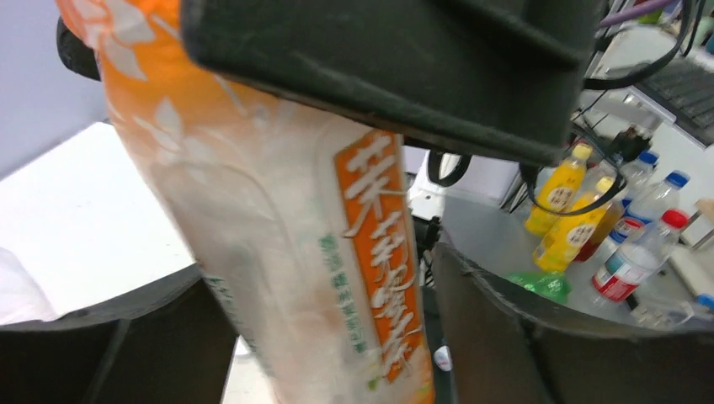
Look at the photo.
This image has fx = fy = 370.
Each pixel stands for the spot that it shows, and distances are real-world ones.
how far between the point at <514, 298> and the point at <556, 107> My estimate is 4.5 cm.
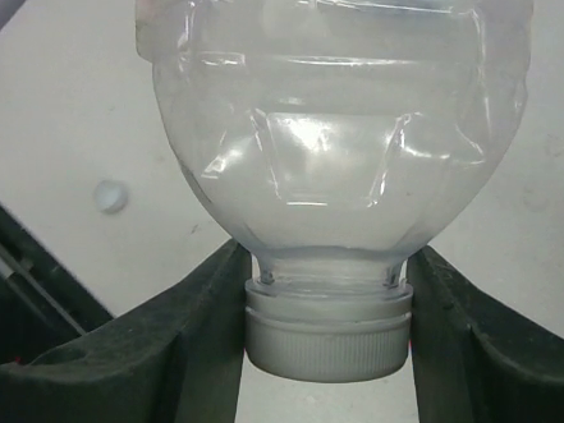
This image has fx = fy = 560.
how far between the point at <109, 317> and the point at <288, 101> My estimate is 47.6 cm.
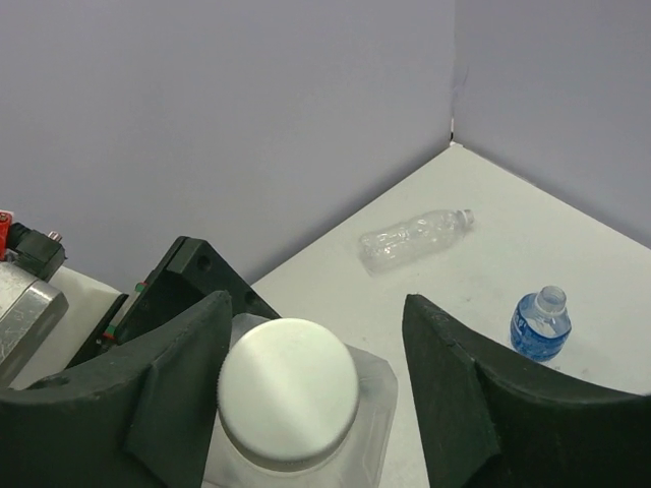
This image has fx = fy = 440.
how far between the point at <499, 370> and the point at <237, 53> My estimate is 58.0 cm.
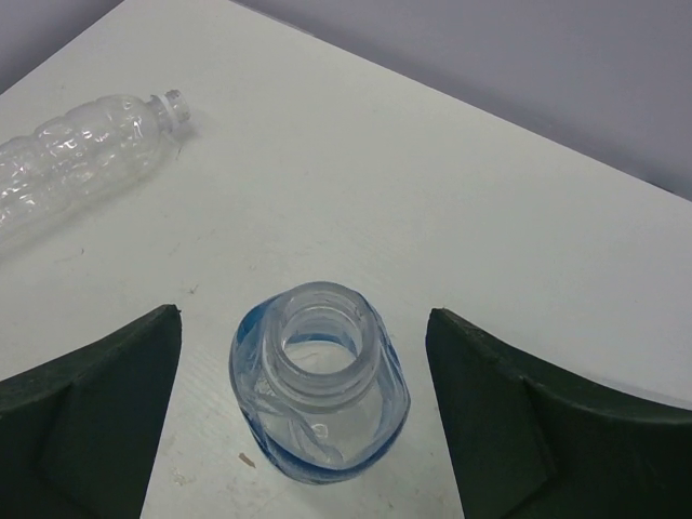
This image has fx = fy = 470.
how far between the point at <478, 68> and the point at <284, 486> My estimate is 36.7 cm.
